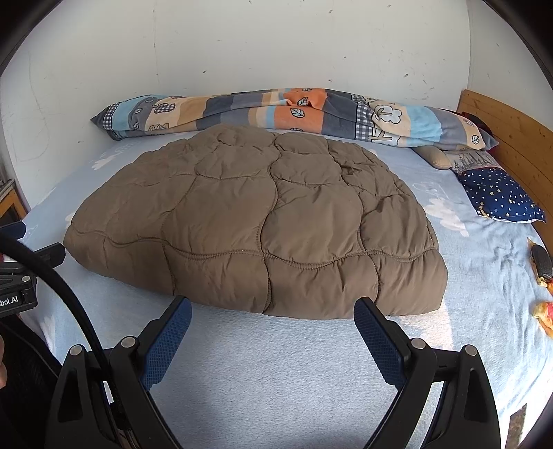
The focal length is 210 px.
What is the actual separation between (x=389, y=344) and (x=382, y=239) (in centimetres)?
14.3

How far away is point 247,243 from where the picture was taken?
185 millimetres

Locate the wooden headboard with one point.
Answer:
(511, 138)

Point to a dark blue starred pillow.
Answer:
(497, 197)

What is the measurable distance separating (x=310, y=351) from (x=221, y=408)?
103 millimetres

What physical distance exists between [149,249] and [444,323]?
351mm

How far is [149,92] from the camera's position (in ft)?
3.139

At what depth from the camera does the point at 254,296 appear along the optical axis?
0.599ft

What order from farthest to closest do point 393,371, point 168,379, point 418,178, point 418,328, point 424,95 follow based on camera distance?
point 424,95 → point 418,178 → point 418,328 → point 168,379 → point 393,371

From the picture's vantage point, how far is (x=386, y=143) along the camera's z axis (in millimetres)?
631

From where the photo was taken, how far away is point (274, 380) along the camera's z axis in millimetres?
166

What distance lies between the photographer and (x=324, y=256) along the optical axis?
0.182 metres

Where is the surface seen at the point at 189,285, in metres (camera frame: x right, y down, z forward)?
(-0.079, 0.044, 0.187)

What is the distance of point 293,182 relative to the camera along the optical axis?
232mm

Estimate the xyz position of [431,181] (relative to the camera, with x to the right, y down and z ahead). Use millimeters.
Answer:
(450, -160, 464)

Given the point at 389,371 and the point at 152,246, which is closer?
the point at 389,371

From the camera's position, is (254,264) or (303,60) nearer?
(254,264)

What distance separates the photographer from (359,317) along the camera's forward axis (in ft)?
0.324

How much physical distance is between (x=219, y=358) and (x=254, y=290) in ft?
0.268
